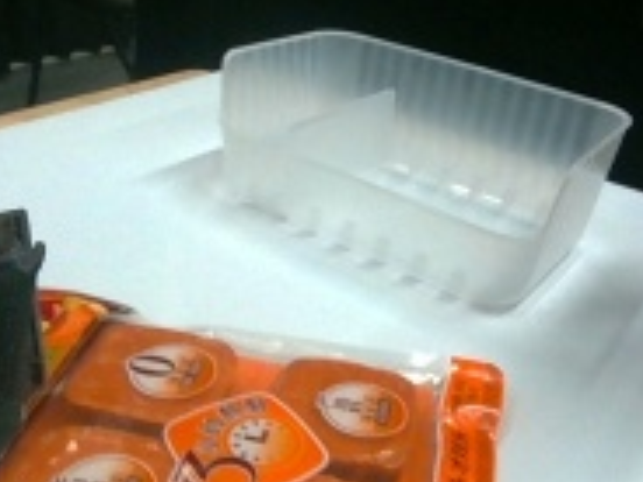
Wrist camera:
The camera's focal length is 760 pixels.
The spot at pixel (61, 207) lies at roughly 47.3 cm from the camera.
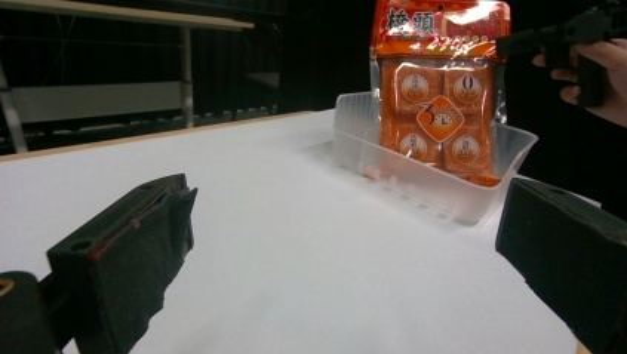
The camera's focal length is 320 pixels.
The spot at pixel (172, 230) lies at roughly 7.8 cm from the camera.
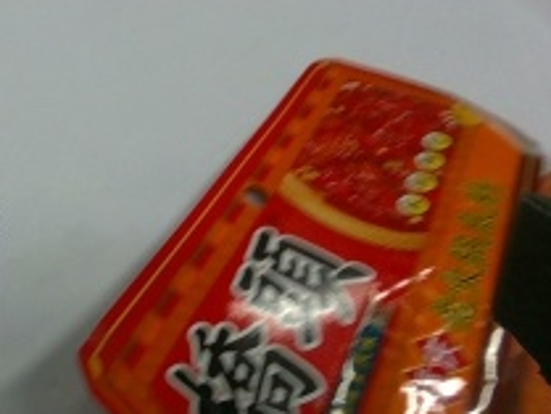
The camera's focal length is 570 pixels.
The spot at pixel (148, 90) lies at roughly 20.4 cm from the camera.
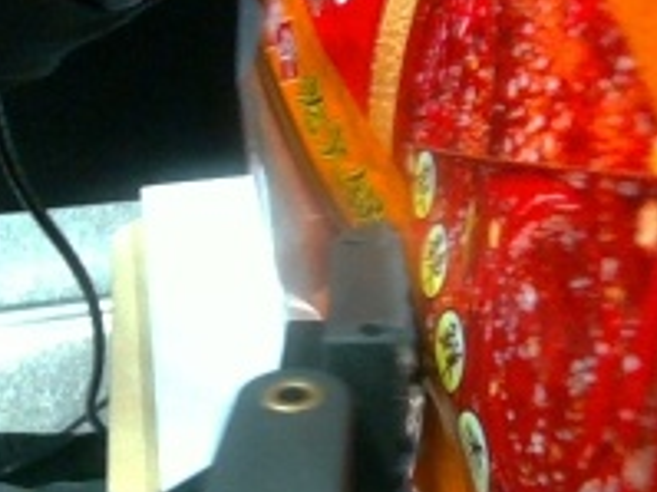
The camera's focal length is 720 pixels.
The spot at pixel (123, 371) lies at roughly 43.1 cm from the camera.
